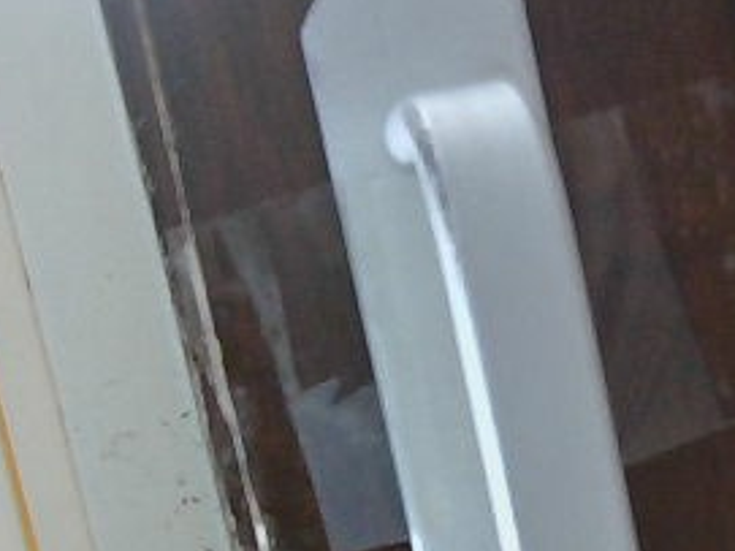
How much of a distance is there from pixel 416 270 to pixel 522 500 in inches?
1.53

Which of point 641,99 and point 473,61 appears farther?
point 641,99

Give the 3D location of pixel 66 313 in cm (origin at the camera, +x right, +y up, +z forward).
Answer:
(-6.3, -0.8, 27.6)

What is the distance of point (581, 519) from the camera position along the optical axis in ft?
0.475

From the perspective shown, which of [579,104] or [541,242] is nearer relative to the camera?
[541,242]

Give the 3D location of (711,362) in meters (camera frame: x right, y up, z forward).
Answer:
(0.076, -0.019, 0.276)

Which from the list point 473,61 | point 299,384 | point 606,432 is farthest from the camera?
point 299,384

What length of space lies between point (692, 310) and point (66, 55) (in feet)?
0.473

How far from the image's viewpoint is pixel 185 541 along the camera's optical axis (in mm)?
275

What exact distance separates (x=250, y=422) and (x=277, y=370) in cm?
1.2

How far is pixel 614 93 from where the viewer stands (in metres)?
0.276

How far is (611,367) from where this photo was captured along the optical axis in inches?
10.75

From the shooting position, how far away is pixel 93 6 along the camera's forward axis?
278mm

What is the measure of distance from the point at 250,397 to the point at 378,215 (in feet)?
0.325

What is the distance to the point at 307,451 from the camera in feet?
0.855

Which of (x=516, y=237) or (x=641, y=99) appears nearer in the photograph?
(x=516, y=237)

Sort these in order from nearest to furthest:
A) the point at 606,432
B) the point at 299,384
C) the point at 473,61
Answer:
the point at 606,432 < the point at 473,61 < the point at 299,384

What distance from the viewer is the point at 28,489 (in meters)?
0.275

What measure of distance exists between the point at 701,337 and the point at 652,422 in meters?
0.022

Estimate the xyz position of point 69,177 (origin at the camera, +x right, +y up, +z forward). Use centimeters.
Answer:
(-6.2, 2.0, 27.7)

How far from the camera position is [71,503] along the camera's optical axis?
275mm

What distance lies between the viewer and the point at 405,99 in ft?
0.563
